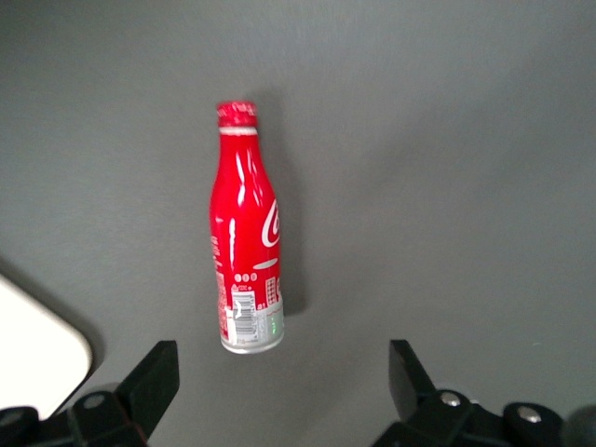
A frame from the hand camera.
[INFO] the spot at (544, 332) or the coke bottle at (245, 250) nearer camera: the coke bottle at (245, 250)
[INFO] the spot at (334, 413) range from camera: 0.34 meters
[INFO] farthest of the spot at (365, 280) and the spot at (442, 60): the spot at (365, 280)
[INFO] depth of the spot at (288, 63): 0.27 meters
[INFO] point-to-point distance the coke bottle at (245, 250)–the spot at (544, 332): 0.28 meters
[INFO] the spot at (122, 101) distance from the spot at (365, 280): 0.24 meters
